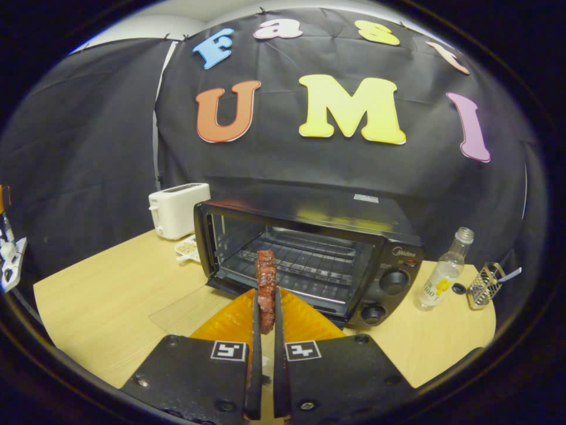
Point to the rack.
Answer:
(298, 265)

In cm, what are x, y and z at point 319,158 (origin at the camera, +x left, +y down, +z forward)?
(-12.3, -20.2, 60.2)

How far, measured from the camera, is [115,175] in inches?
25.09

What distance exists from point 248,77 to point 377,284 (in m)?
0.851

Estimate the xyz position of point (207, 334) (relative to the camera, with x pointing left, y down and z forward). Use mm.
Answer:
(36, 69, 70)

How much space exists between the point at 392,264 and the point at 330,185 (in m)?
0.450

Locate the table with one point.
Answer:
(109,307)

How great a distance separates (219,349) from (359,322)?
0.269 metres

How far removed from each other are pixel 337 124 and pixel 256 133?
0.964ft

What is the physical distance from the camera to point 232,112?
0.638 m

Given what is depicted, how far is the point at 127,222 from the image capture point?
2.461 feet

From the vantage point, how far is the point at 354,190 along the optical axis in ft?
1.928

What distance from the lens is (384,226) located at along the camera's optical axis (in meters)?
0.225

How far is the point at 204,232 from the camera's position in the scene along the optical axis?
31.2 centimetres

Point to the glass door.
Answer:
[181, 310]

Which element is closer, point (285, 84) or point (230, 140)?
point (285, 84)

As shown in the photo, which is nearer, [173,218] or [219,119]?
[173,218]

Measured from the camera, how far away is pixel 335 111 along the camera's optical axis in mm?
543

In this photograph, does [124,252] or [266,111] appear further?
[266,111]

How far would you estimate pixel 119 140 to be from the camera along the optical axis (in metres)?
0.598
